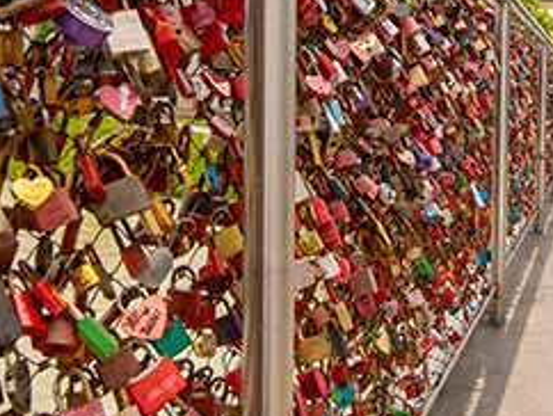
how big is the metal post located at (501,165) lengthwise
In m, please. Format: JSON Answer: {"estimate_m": 1.18}
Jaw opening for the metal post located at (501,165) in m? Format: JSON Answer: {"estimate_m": 0.06}
